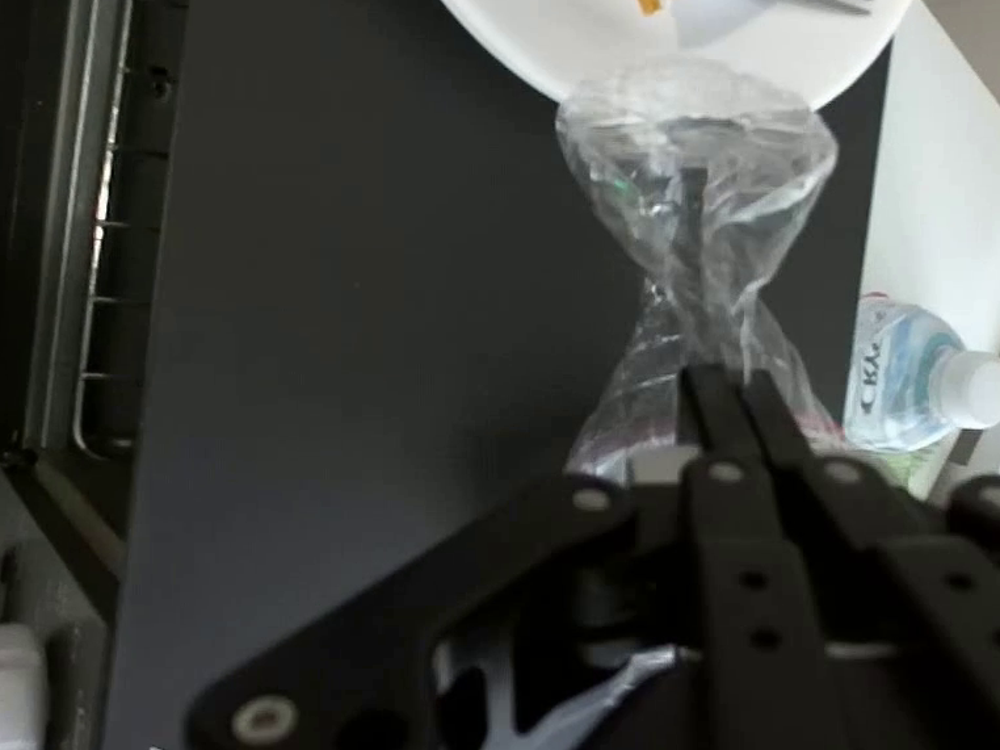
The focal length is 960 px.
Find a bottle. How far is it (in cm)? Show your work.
Position in the image: (927, 385)
Opposite edges: (923, 447), (939, 318)
Apparent span = √((939 - 923)² + (447 - 318)²) = 130 px
True span ≈ 5.1 cm
Depth = focal length × true span / apparent span = 960 × 5.1 / 130 = 37.7 cm
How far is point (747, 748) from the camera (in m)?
0.073
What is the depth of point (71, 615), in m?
0.231
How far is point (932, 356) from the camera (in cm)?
37.1
